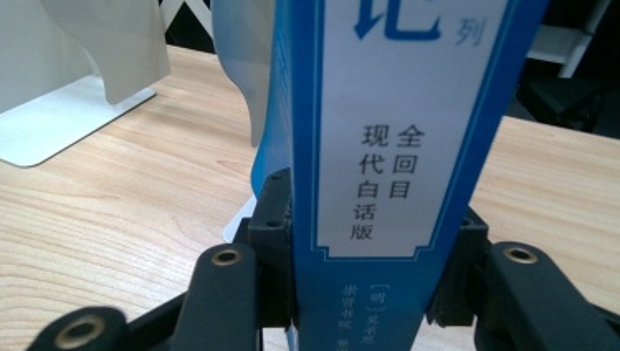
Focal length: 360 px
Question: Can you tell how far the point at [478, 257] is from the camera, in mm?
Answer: The point at [478, 257] sits about 76 millimetres away.

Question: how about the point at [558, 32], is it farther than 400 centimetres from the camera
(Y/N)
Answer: N

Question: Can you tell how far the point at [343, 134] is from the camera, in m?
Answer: 0.053 metres from the camera.

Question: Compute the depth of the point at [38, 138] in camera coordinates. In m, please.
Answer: It's about 0.286 metres away.

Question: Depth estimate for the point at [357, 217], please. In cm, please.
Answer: About 6.4 centimetres.

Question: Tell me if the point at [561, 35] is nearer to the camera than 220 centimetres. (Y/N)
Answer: Y

